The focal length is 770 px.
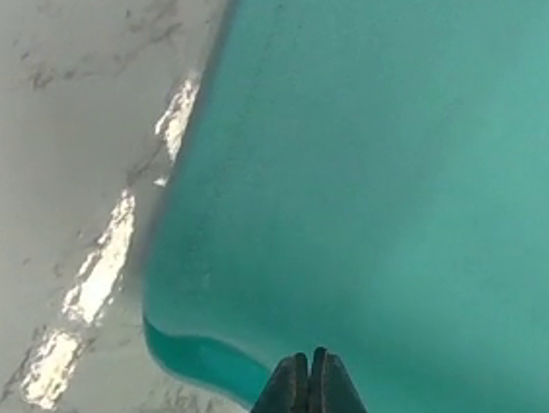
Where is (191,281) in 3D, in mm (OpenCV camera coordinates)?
(-22, 20, 206)

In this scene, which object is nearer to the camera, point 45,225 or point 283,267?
point 45,225

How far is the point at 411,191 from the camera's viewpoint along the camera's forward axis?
0.724 ft

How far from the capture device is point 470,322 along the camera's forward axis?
249 millimetres

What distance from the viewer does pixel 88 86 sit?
180 mm

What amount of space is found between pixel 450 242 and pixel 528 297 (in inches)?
1.72

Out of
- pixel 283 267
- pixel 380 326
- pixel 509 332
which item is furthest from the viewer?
pixel 509 332

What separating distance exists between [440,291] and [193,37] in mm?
112

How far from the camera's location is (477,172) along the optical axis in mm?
227

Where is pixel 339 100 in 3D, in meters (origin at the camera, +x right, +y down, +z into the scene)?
(0.017, -0.027, 0.202)

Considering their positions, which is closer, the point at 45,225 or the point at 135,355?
the point at 45,225

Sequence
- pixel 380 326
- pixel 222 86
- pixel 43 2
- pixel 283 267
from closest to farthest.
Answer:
pixel 43 2, pixel 222 86, pixel 283 267, pixel 380 326

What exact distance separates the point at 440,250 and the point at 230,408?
80 millimetres

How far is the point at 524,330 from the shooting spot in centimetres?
26.0

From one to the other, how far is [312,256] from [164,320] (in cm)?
4.5

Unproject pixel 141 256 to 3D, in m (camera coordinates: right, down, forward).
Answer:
(-0.034, 0.013, 0.199)

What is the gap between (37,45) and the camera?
0.567 ft

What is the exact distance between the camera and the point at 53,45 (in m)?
0.174

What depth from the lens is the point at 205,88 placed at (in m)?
0.190

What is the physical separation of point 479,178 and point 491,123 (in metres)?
0.017

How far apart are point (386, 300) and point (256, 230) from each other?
0.169 ft

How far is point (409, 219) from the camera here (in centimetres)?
22.4
